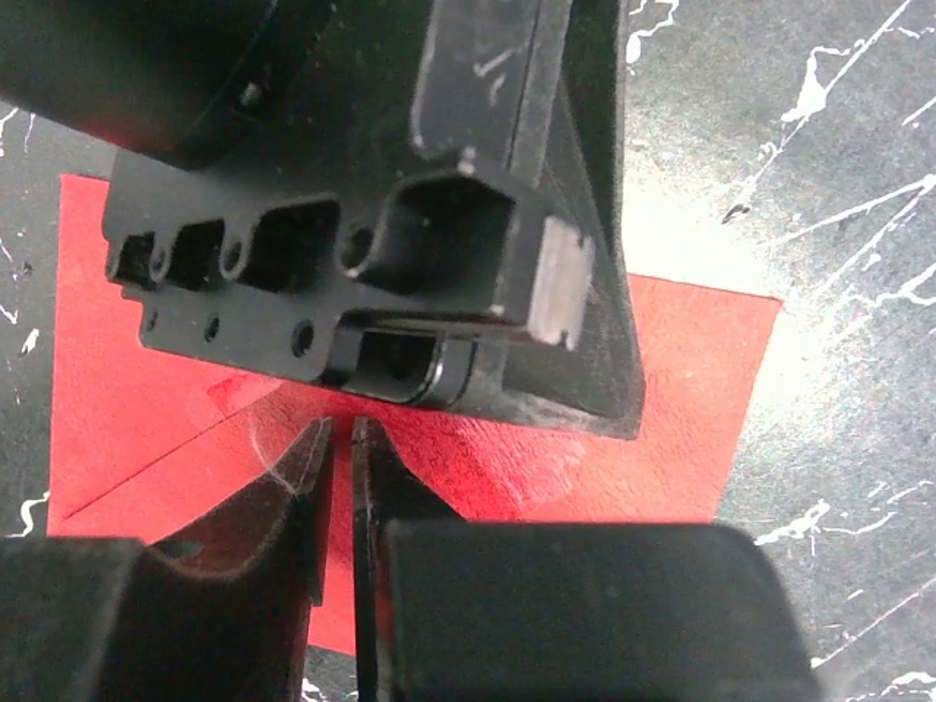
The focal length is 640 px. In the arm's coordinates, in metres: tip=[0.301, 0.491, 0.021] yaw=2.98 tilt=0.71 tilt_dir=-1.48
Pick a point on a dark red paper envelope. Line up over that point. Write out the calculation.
Dark red paper envelope: pixel (177, 424)
Spot straight below the gripper: (344, 427)
Offset right in the picture ≈ -0.044 m
Offset up in the picture ≈ -0.001 m
Picture right, in the arm's axes = (cos(yaw), sin(yaw)) = (cos(2.98), sin(2.98)) = (-0.987, 0.161)
Picture up, in the arm's axes = (-sin(yaw), cos(yaw)) = (-0.161, -0.987)
Move = offset right × picture right + offset up × picture up = -0.044 × (-0.987, 0.161) + (-0.001) × (-0.161, -0.987) = (0.044, -0.006) m
Target = tip + move = (0.301, 0.491) + (0.044, -0.006) = (0.345, 0.485) m
Length of the move = √(0.044² + (-0.006)²) = 0.044 m
Already lined up (within 0.02 m)? 0.044 ≥ 0.02, so no
